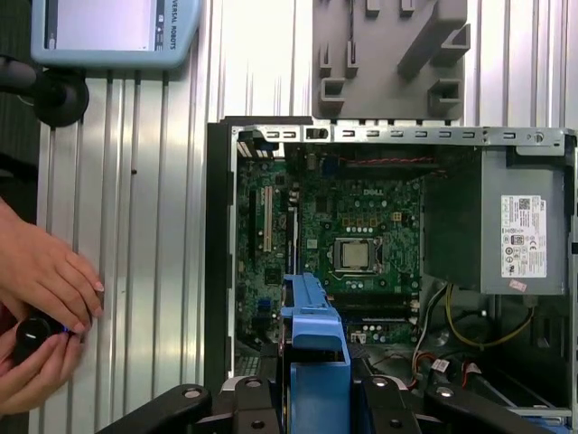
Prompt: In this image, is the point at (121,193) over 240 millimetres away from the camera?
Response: Yes.

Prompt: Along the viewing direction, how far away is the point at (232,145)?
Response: 33.0 centimetres.

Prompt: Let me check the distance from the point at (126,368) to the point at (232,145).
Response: 37.2 centimetres.

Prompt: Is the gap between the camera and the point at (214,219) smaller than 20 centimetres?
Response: No.

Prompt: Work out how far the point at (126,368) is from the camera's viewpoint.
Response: 50.2 centimetres.

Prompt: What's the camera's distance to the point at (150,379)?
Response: 50.1 centimetres.

